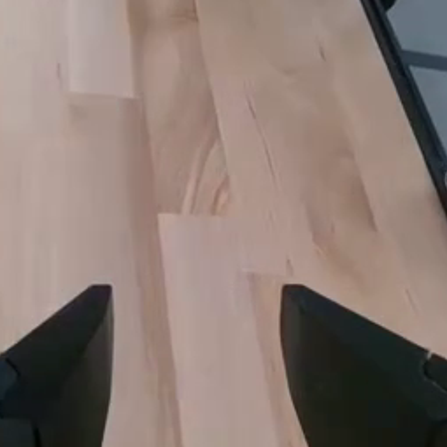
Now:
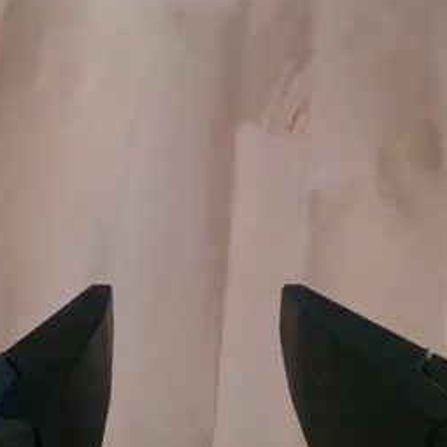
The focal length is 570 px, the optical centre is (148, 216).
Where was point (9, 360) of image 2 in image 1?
on the gripper
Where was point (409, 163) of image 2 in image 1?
[342, 225]
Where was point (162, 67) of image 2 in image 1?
[66, 167]
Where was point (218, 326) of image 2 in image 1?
[175, 446]
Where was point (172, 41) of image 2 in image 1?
[73, 139]
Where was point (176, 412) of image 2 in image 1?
out of view
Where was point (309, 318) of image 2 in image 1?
on the gripper
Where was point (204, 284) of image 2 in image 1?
[150, 399]
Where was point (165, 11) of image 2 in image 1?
[62, 110]
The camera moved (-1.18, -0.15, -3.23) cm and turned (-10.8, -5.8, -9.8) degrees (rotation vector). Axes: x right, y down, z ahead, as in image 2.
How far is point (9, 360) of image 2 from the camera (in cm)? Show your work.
Same point in image 1: it moves with the camera, so can't triangulate
Depth ≈ 7.5 cm
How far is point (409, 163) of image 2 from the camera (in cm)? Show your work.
Same point in image 1: (342, 225)
Lens distortion: small
With the camera's turn undone = (342, 225) rotated by (10.8, 5.8, 9.8) degrees = (416, 155)
Shift in y = 155 - 163 = -8 px, too small to triangulate
Depth ≈ 35.4 cm
